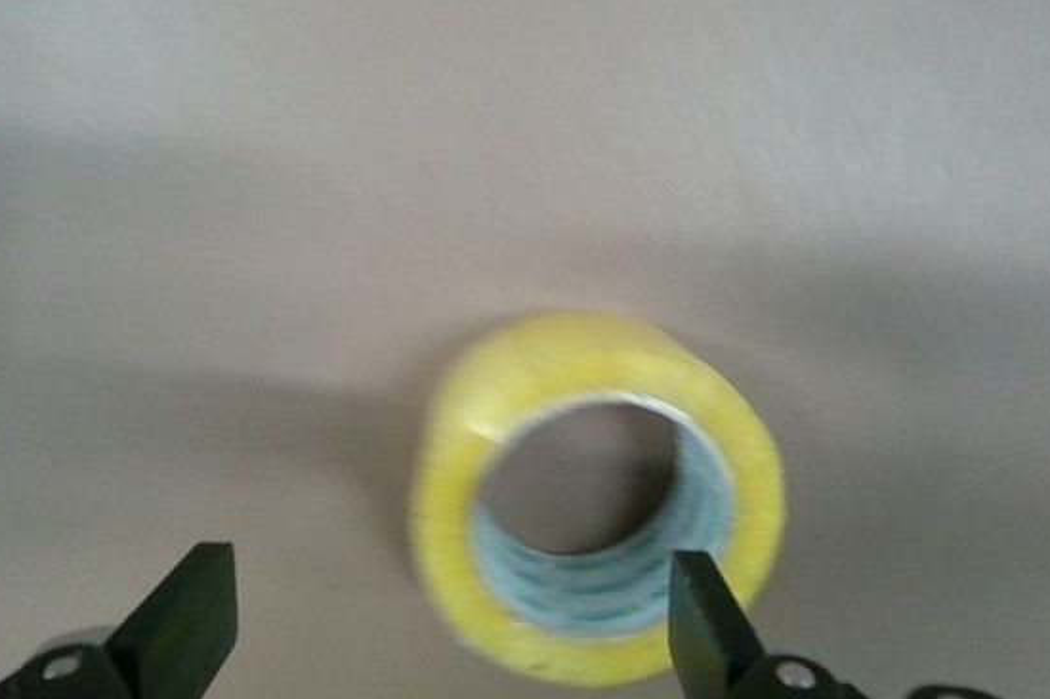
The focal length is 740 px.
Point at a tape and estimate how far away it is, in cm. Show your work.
Position in the image: (581, 621)
Edges: (421, 462), (777, 539)
Span in pixels = √((777 - 421)² + (539 - 462)²) = 364 px
Physical span ≈ 11.1 cm
Distance from the camera = focal length × physical span / span in pixels = 740 × 11.1 / 364 = 22.6 cm
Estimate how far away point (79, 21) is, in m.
0.22
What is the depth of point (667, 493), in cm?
26.7
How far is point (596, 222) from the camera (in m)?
0.24
